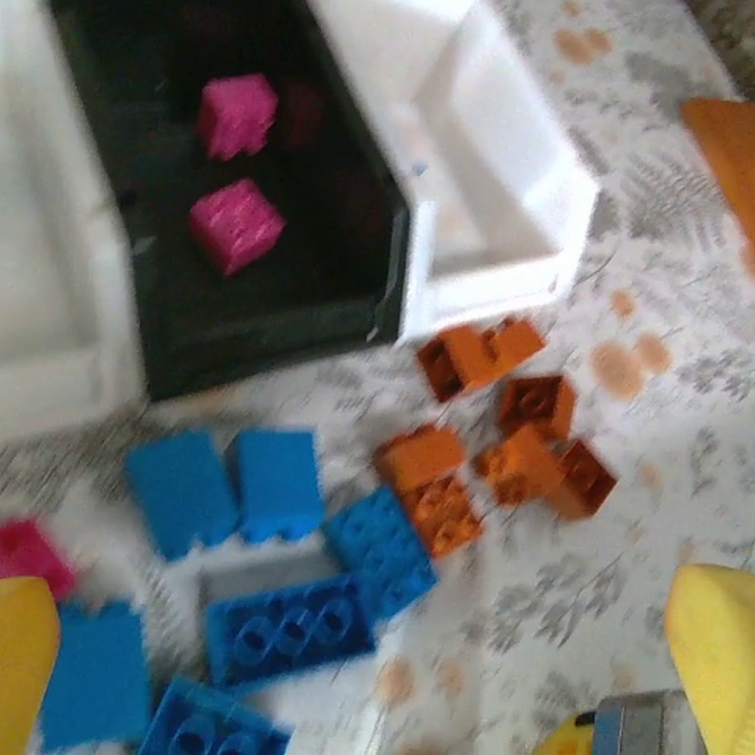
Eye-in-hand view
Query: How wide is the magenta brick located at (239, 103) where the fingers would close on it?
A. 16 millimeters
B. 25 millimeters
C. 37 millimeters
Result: C
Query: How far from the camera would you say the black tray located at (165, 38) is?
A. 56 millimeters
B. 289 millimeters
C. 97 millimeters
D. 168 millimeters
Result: B
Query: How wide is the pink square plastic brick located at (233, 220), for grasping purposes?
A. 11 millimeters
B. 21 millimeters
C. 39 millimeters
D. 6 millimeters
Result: C
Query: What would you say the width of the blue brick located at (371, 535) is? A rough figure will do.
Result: 32 millimeters
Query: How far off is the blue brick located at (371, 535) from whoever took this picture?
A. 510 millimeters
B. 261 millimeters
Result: B
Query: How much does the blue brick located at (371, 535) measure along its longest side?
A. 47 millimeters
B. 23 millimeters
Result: A
